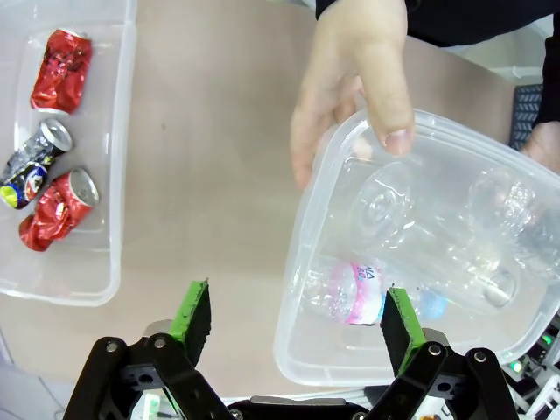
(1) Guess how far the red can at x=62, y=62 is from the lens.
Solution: 26.5 cm
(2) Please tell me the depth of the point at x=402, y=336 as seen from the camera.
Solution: 10.8 cm
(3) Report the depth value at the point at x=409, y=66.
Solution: 38.2 cm
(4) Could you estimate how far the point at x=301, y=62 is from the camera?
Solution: 35.7 cm
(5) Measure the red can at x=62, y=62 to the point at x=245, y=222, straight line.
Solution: 30.0 cm
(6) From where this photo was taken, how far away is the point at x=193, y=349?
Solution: 10.7 cm
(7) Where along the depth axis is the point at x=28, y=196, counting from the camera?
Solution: 29.7 cm
